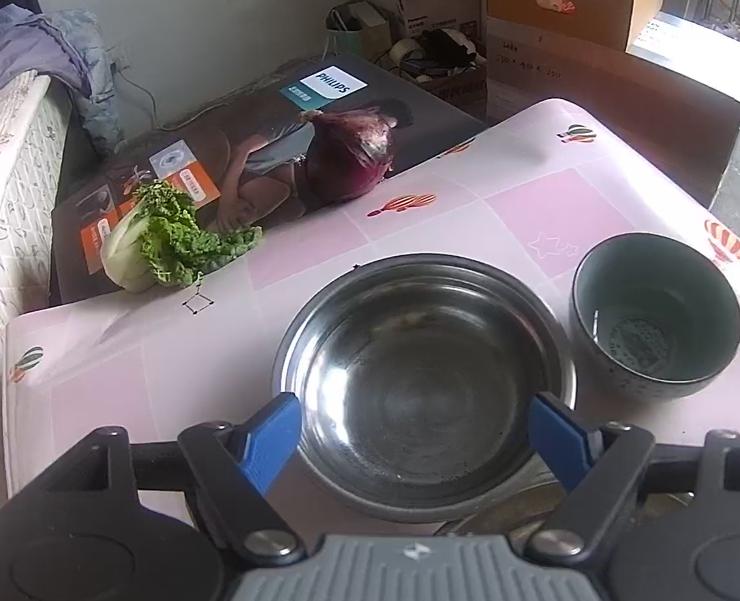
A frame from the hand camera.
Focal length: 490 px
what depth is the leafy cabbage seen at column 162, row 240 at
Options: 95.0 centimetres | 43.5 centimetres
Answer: 43.5 centimetres
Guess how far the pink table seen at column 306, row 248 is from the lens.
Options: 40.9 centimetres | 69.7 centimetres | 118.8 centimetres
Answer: 40.9 centimetres
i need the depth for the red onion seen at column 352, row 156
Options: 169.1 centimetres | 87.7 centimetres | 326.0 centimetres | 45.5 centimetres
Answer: 45.5 centimetres
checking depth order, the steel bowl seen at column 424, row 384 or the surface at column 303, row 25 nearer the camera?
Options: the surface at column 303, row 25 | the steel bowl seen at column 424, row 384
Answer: the steel bowl seen at column 424, row 384
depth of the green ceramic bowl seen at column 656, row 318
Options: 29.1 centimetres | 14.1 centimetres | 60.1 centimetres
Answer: 29.1 centimetres
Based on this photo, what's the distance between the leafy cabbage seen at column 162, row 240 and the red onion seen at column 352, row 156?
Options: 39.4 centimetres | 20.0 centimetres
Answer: 20.0 centimetres
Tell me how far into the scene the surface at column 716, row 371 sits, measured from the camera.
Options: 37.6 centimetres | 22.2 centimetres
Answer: 22.2 centimetres
